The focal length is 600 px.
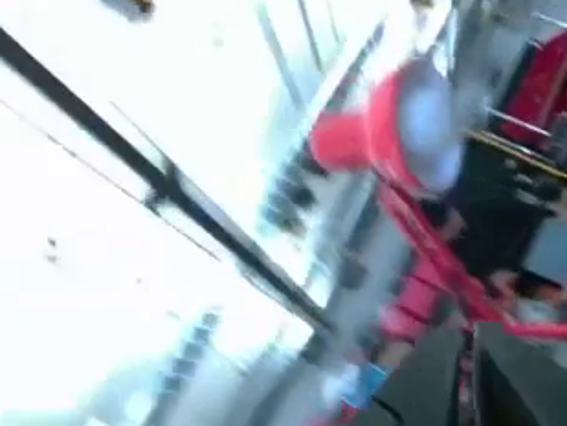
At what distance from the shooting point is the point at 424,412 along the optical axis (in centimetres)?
6.7

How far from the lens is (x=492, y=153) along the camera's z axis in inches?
89.05

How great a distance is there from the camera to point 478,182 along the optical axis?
2268 mm

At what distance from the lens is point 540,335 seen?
61.9 centimetres

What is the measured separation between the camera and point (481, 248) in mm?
2252

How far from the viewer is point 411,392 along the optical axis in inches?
2.84

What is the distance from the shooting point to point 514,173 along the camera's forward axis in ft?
7.356

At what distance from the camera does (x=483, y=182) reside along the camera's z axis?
2.262 m

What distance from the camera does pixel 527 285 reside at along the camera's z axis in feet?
7.016
